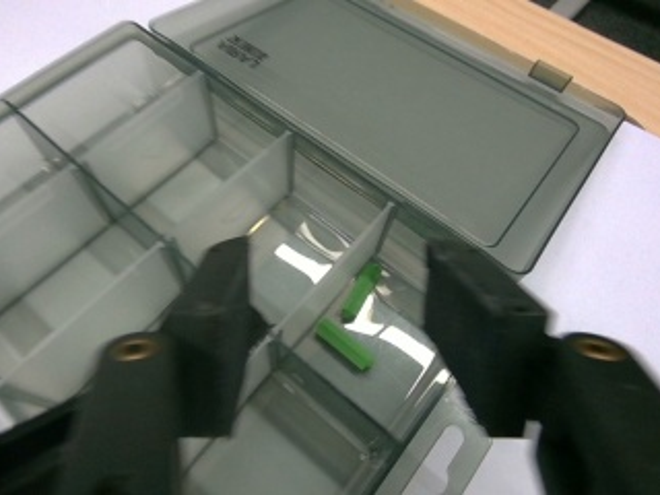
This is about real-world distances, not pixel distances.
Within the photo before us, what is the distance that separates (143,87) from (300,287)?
13.1 cm

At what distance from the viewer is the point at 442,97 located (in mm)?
237

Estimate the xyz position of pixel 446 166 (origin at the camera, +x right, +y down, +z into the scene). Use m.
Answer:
(0.055, -0.039, 0.216)

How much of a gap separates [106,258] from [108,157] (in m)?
0.044

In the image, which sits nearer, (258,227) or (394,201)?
(394,201)

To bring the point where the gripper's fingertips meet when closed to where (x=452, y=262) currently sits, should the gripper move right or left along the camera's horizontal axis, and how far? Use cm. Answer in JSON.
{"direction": "right", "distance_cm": 2.2}

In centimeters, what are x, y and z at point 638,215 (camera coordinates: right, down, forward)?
(14.3, -1.5, 21.6)

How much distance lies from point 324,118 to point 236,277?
0.158 m

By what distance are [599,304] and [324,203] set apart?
0.124 metres

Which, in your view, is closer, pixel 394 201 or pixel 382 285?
pixel 394 201

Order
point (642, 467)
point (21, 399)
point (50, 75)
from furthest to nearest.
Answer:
point (50, 75)
point (21, 399)
point (642, 467)

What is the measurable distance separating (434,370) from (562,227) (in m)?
0.094

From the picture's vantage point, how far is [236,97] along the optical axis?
181 millimetres

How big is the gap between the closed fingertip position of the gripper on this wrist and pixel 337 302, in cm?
7.1

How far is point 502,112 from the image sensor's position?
0.233m

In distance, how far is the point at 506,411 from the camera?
0.075 metres

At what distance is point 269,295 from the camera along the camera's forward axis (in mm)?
183

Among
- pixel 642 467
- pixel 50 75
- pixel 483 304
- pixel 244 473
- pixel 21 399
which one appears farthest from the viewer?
pixel 50 75

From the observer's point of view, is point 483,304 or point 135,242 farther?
point 135,242

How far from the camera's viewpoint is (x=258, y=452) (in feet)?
0.511

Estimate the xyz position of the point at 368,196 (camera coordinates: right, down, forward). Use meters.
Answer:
(0.014, -0.019, 0.170)

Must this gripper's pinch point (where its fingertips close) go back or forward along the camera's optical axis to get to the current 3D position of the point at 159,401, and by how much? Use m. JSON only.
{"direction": "back", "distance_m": 0.057}

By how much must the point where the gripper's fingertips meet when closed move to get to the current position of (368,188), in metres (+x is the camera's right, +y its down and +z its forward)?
(0.012, -0.028, 0.054)

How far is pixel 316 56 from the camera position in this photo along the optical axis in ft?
0.801

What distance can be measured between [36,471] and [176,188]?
6.27 inches

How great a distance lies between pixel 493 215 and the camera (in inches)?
7.99

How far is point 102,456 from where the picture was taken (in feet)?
0.154
